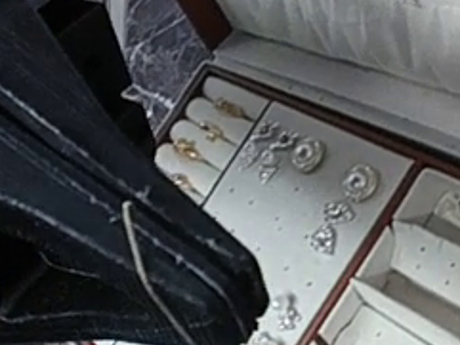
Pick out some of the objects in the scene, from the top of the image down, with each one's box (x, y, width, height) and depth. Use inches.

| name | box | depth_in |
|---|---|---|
| silver earring | [290, 137, 36, 38] | 10.7 |
| silver earring | [342, 164, 38, 40] | 9.8 |
| silver earring | [323, 200, 32, 25] | 9.9 |
| silver earring | [309, 223, 27, 32] | 9.8 |

